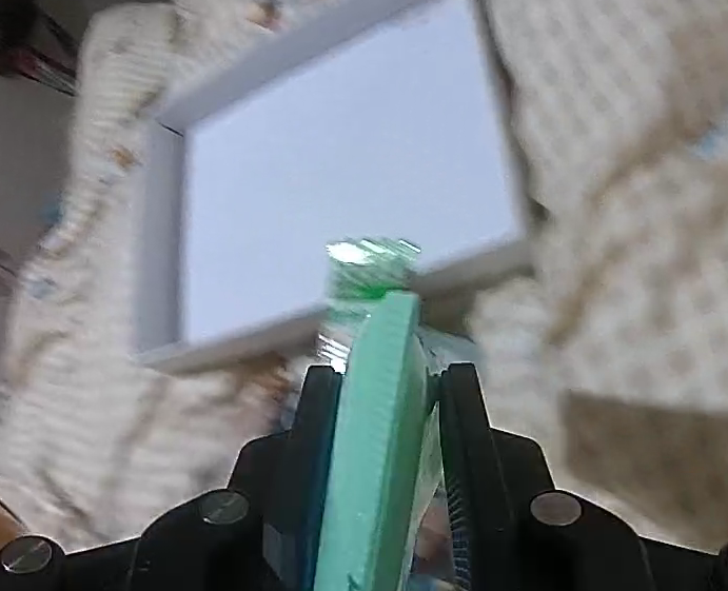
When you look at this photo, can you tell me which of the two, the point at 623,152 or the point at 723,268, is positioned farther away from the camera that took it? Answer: The point at 623,152.
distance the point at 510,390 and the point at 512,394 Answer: 0.1 inches.
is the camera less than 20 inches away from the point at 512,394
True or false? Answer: True.
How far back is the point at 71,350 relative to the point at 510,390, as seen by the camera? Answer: 12.1 inches.
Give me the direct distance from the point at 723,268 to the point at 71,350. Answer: 21.7 inches.
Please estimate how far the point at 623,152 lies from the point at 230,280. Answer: 10.3 inches.
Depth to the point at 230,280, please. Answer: 16.0 inches.
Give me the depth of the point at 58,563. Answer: 2.7 inches.
